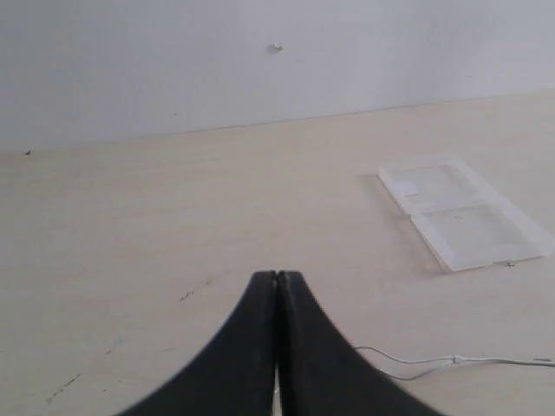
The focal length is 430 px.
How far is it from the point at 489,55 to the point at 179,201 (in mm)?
567

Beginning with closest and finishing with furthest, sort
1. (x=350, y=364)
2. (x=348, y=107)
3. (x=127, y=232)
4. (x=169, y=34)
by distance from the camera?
1. (x=350, y=364)
2. (x=127, y=232)
3. (x=169, y=34)
4. (x=348, y=107)

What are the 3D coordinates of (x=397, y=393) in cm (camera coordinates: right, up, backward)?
(1.8, -3.1, -6.4)

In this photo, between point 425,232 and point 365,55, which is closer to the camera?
point 425,232

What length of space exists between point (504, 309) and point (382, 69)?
0.441 m

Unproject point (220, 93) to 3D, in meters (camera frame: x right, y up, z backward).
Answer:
(-0.087, 0.151, -0.674)

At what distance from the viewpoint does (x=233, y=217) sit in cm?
50.9

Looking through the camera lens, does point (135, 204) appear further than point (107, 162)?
No

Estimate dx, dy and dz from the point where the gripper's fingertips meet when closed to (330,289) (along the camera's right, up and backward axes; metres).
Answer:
(0.051, -0.065, -0.289)

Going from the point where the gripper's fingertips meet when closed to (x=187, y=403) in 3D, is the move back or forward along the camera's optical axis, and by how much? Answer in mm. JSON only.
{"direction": "back", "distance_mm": 59}

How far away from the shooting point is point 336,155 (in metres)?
0.619

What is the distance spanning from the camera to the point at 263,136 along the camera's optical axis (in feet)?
2.232

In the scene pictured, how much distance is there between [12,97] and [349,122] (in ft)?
1.670

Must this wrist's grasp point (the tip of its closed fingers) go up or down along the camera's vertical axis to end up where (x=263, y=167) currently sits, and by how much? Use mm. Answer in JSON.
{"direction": "up", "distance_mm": 62}

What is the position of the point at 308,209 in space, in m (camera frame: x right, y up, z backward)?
(0.039, -0.025, -0.516)

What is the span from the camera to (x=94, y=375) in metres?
0.346

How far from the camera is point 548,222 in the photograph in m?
0.478

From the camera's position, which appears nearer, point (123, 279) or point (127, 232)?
point (123, 279)

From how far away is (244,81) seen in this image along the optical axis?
2.199 feet

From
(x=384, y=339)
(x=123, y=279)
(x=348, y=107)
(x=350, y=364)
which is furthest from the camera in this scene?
(x=348, y=107)

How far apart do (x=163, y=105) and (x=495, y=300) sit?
0.520 metres

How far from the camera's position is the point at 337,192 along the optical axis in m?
0.543

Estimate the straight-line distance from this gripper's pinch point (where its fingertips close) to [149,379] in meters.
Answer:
0.271

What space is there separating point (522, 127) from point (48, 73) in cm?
70.6

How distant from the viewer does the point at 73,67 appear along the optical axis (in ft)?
1.999

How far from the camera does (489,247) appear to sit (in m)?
0.449

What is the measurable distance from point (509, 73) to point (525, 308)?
51.5 cm
